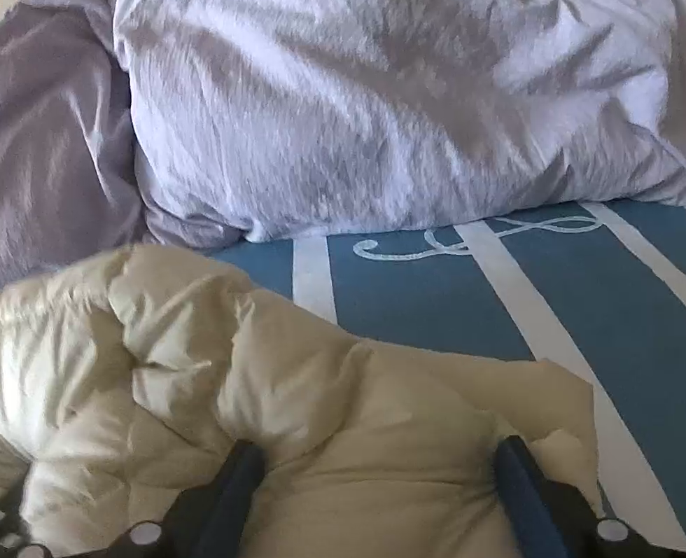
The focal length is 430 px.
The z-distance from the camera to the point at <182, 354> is 4.5 in.
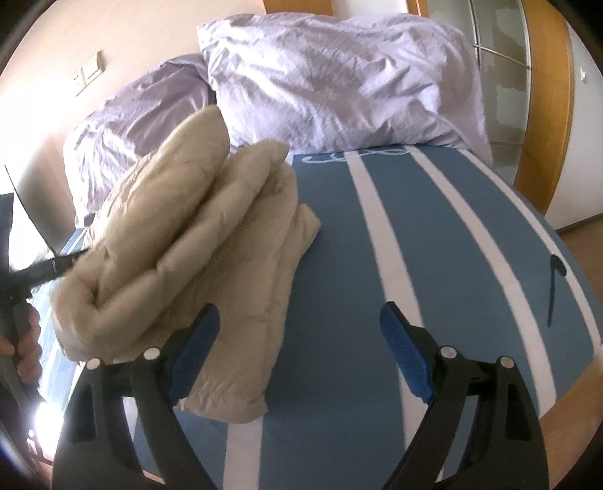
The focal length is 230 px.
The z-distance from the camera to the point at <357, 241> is 9.9 in.
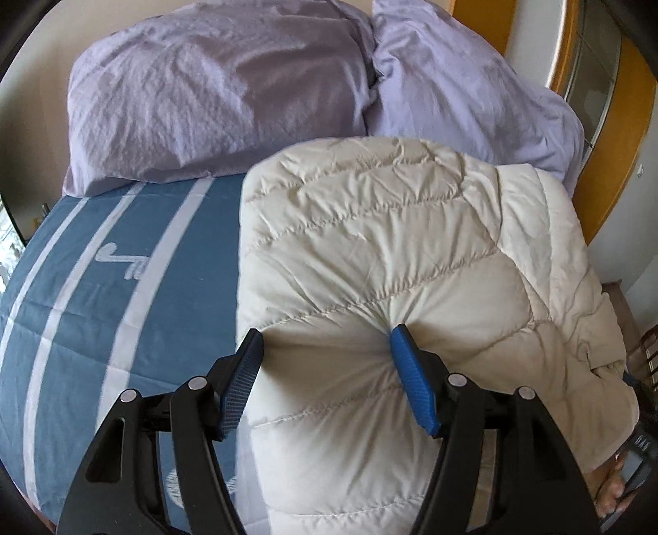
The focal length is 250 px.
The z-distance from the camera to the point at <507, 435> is 1.9 in.
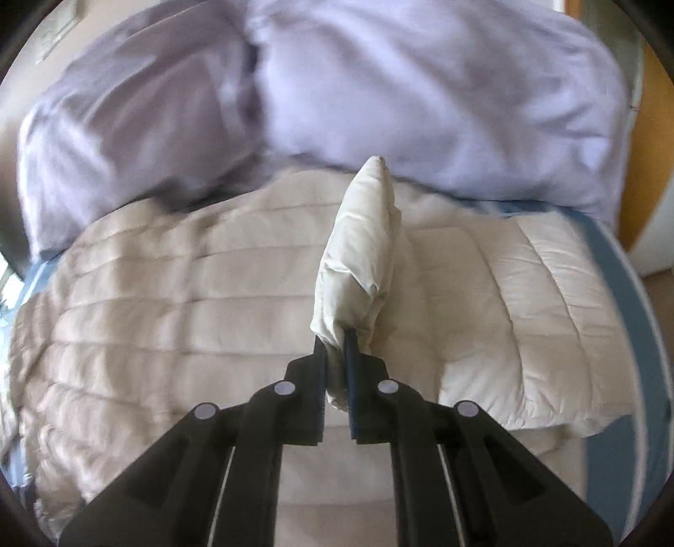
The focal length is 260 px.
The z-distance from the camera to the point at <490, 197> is 9.9 in.
